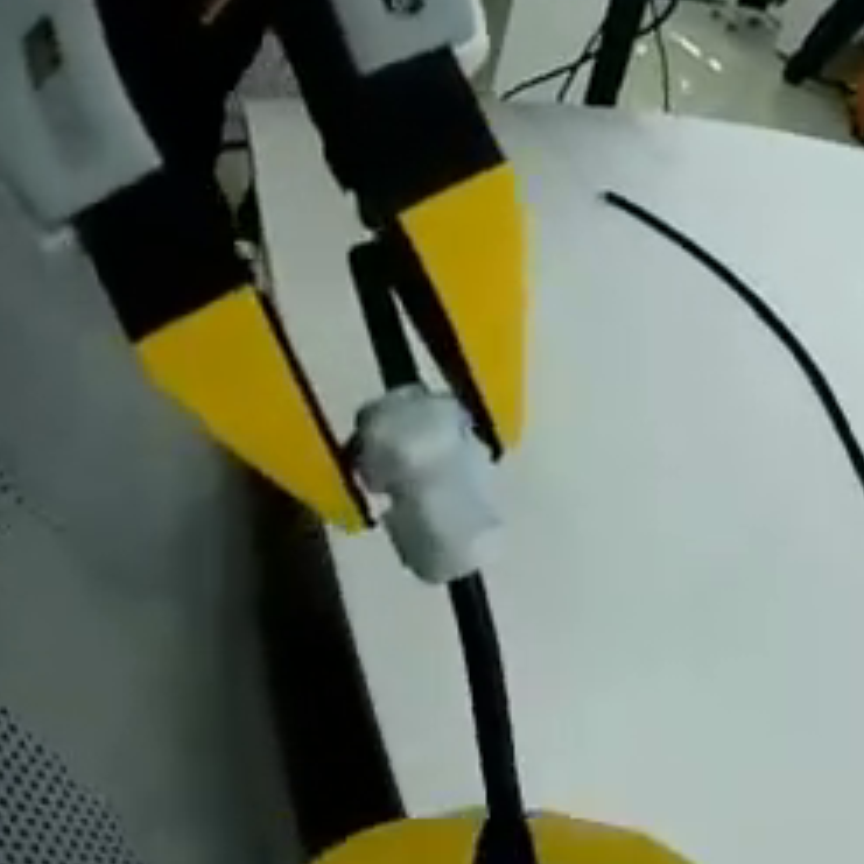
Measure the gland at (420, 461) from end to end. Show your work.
Actual span ≈ 3.3 cm
Opposite edges: (385, 392), (477, 569)
Span in pixels = sqrt((477 - 385)^2 + (569 - 392)^2) = 199 px
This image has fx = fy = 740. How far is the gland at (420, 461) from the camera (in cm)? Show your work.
Depth = focal length * actual span / span in pixels = 740 * 3.3 / 199 = 12.3 cm
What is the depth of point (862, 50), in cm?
316.0
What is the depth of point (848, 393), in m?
0.401
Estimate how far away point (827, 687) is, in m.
0.277
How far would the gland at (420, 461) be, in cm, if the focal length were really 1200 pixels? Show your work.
Depth = focal length * actual span / span in pixels = 1200 * 3.3 / 199 = 19.9 cm
